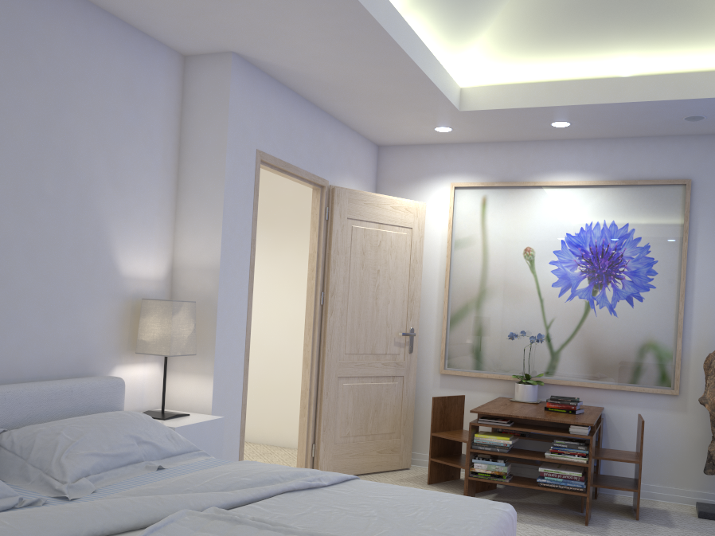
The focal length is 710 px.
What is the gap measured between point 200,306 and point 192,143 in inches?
34.3

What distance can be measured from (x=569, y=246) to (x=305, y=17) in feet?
8.78

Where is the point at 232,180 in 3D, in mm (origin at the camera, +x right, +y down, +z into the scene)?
(-667, -464, 3807)

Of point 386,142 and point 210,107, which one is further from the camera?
point 386,142

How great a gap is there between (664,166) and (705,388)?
5.01 ft

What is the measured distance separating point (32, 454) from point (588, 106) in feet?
11.6

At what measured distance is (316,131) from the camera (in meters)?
4.70

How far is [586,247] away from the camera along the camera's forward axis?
501 centimetres

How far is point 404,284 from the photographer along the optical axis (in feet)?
17.2

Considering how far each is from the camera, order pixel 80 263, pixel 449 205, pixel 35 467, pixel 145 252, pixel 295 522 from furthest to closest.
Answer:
pixel 449 205
pixel 145 252
pixel 80 263
pixel 35 467
pixel 295 522

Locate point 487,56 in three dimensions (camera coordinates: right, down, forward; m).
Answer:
(0.82, -1.32, 4.50)

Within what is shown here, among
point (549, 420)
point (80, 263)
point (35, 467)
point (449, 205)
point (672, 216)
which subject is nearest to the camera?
point (35, 467)

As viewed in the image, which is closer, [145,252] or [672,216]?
[145,252]

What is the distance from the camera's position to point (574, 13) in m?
4.10

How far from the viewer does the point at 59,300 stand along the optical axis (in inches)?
123

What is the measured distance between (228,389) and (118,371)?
607 millimetres

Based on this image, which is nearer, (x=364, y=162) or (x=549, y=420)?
(x=549, y=420)

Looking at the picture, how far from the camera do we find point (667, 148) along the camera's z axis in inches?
191

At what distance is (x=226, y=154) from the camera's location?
3.75 m

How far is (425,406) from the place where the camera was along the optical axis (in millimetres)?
5392

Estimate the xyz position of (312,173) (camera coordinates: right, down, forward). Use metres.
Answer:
(-0.29, -0.62, 4.67)

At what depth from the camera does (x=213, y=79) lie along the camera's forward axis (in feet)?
12.5

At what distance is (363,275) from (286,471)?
249 cm
